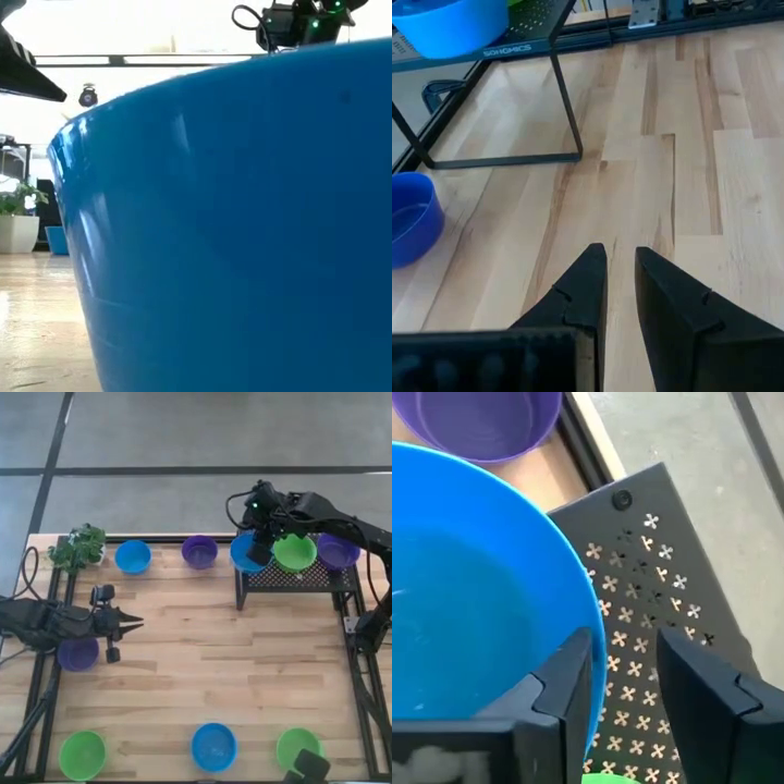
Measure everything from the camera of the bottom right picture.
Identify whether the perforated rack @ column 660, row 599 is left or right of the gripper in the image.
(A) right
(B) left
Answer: A
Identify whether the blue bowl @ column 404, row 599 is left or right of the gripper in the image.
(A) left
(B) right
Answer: A
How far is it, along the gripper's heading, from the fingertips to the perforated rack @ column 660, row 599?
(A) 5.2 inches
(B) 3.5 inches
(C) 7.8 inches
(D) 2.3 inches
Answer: D
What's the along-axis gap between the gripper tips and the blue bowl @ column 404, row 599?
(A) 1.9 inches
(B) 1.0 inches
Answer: B
